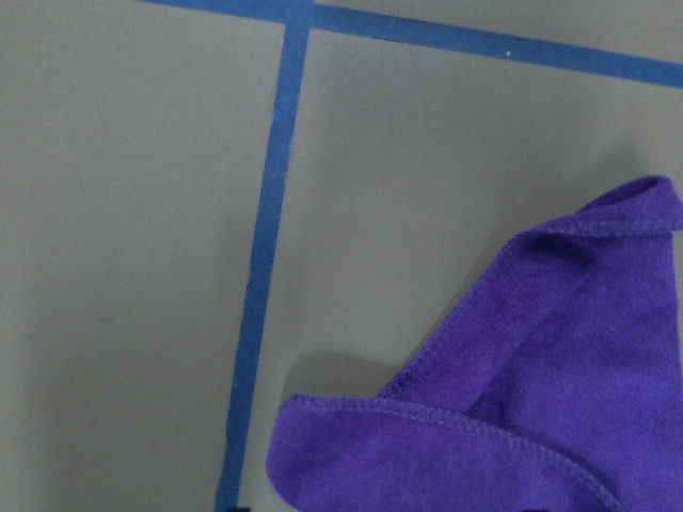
Camera-to-point 471,50 range, in cm? Format: JSON

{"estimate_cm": 20.3}

What's the distance between point 491,187 and point 239,54, in cm? Format: JSON

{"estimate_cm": 11.8}

What is the Euclidean distance between point 387,142 and point 471,50, in cm? Format: JSON

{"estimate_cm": 5.1}

How far back from the lens is point 508,307, in cm? Format: JSON

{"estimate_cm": 20.4}

